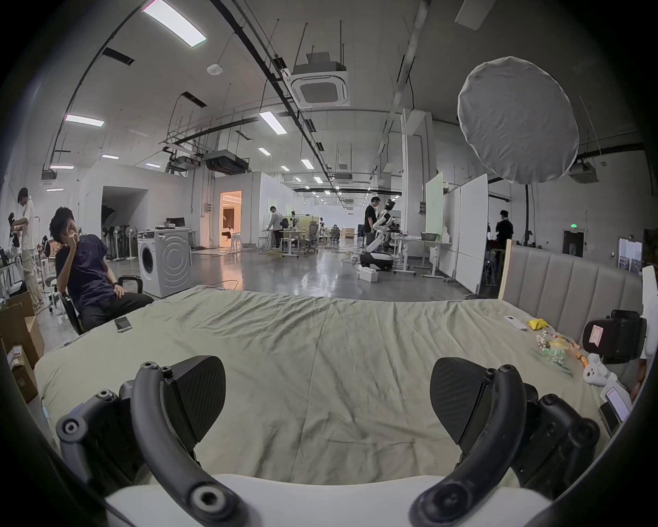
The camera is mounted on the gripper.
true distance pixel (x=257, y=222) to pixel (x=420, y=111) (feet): 20.2
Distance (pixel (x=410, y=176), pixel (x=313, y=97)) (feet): 12.6
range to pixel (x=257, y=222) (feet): 22.3
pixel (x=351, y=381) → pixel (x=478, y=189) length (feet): 10.3
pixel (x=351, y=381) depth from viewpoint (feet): 1.4
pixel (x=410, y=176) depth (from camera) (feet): 17.4
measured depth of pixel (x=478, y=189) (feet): 7.3
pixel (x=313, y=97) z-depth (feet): 8.7
